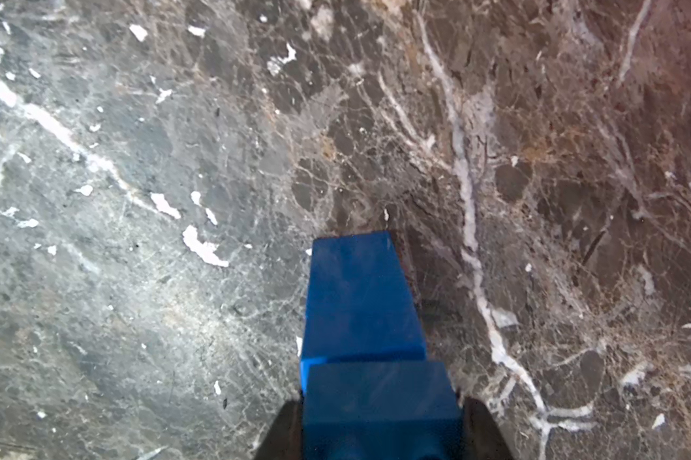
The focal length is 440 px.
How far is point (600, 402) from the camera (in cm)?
21.4
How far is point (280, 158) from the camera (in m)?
0.173
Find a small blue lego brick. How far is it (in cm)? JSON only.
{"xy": [362, 324], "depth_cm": 12.4}
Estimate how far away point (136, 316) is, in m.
0.180
